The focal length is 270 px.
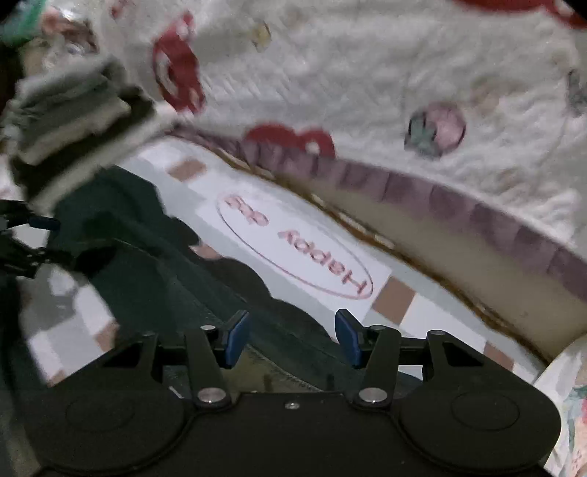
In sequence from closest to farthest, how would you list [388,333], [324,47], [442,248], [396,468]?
[396,468]
[388,333]
[324,47]
[442,248]

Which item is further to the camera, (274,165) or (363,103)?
(274,165)

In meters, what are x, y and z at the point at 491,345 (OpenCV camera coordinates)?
(0.290, 0.124, 0.303)

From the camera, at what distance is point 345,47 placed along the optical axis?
25.2 centimetres

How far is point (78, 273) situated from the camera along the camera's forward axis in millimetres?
311

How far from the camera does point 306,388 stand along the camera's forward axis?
0.245 meters

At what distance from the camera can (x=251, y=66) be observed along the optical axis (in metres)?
0.350

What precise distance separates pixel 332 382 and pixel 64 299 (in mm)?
370

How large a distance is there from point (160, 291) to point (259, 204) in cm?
20.4

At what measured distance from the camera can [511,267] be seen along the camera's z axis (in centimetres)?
26.2

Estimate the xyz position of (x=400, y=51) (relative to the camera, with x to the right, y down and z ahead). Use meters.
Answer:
(0.120, -0.226, 0.218)

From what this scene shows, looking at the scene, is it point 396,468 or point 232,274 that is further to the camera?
point 232,274

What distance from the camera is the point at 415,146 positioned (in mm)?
279

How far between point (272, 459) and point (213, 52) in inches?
21.09

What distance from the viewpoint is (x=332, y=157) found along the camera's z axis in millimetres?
366

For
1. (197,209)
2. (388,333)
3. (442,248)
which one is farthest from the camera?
(197,209)

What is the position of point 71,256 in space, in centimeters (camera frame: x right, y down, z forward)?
(-33.6, -0.4, 32.4)

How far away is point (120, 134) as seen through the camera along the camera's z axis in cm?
45.2

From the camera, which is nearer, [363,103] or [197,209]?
[363,103]

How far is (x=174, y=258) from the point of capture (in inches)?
13.19

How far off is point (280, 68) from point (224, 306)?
332 mm

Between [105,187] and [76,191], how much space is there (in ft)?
0.257

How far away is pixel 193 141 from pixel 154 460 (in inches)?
23.90
